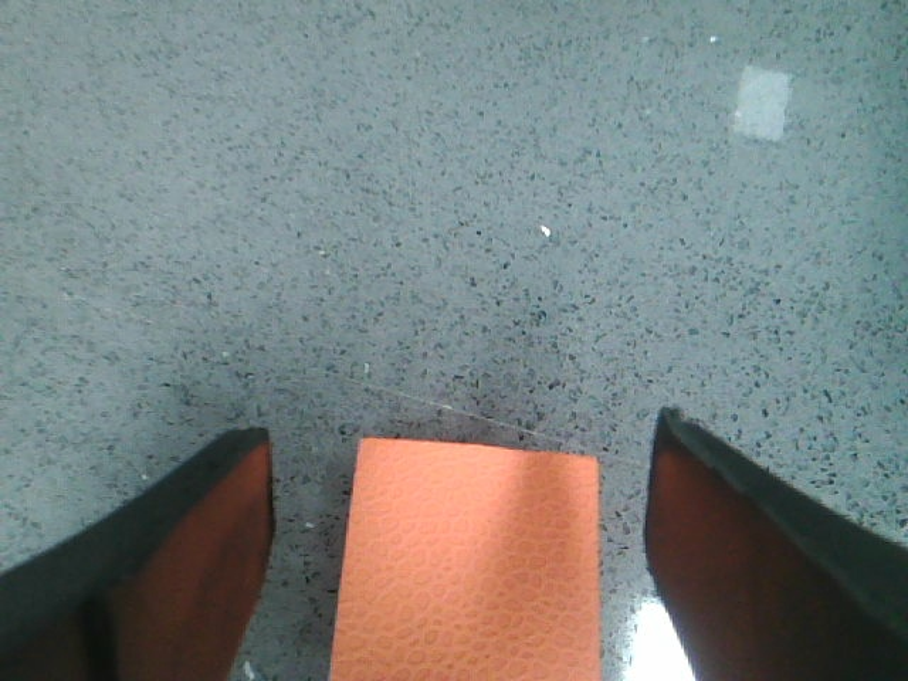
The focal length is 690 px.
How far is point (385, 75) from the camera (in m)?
0.30
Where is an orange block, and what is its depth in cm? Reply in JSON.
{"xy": [471, 575], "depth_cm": 16.2}
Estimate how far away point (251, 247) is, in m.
0.27
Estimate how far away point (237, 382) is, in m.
0.25
